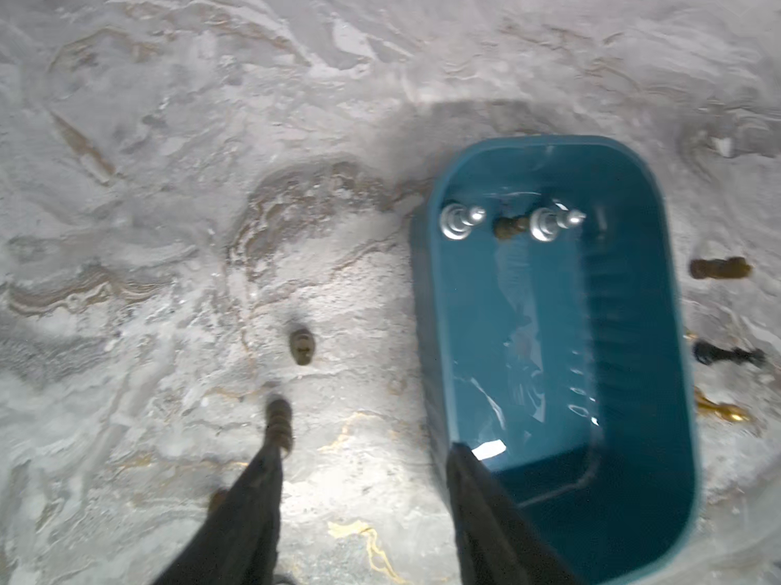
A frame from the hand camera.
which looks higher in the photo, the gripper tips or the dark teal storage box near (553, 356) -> In the photo, the dark teal storage box near (553, 356) appears higher than the gripper tips.
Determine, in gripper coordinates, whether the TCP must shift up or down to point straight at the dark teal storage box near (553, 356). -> It's down.
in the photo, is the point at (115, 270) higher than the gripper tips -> Yes.
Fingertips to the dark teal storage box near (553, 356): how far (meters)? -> 0.222 meters in a straight line.
